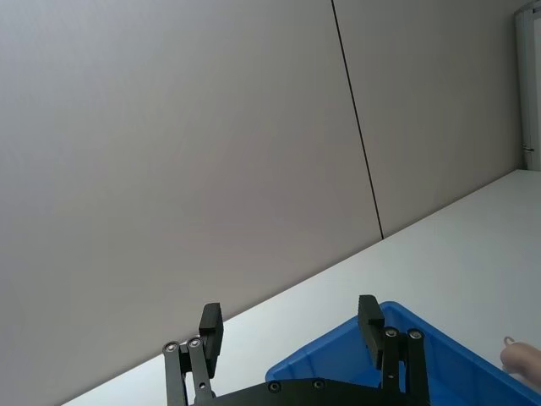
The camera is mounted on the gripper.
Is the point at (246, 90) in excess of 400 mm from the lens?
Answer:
yes
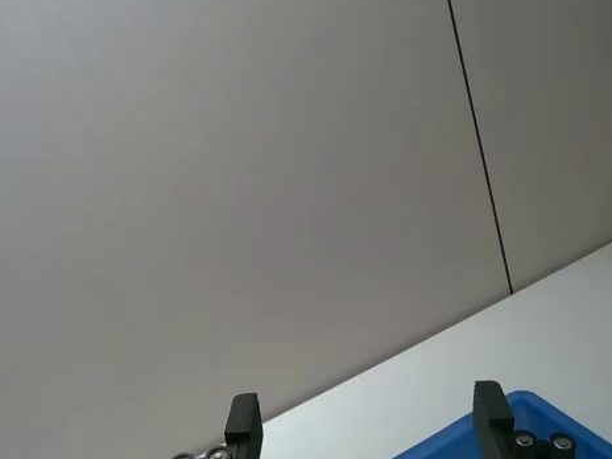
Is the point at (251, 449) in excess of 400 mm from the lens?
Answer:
no
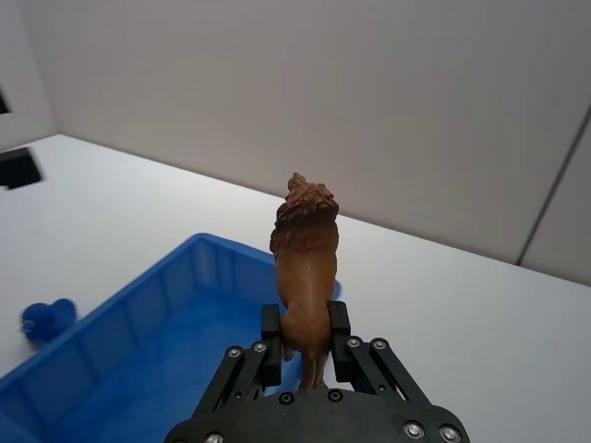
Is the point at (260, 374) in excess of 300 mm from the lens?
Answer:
no
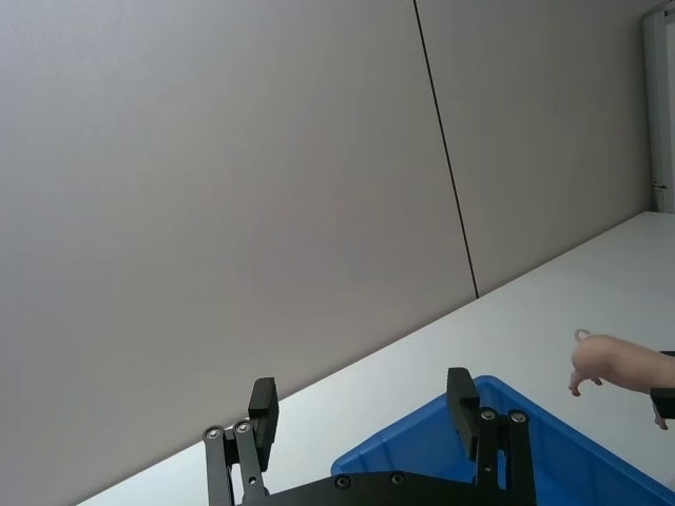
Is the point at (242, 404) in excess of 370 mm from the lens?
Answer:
yes
